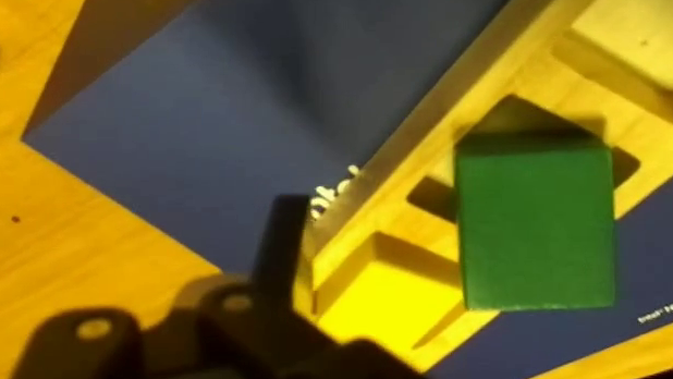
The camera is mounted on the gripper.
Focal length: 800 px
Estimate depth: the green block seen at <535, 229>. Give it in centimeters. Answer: That's 16.4 cm.
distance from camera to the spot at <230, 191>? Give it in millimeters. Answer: The camera is 203 mm from the spot at <230, 191>.
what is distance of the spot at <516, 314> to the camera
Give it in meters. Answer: Its depth is about 0.242 m.
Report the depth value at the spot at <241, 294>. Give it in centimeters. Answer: It's 11.9 cm away.
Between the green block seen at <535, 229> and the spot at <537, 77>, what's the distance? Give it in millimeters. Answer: Around 31 mm.
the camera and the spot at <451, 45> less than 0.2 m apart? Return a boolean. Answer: true
